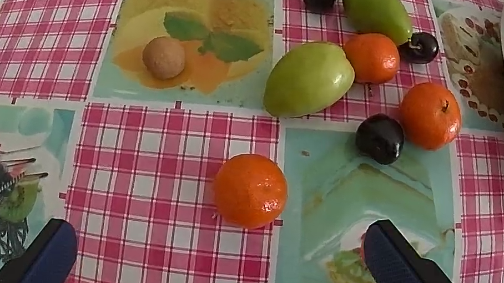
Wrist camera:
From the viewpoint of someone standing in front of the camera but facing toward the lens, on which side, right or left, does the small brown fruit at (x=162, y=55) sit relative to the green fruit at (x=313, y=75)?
right
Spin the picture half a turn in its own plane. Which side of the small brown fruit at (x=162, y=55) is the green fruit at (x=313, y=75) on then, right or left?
left
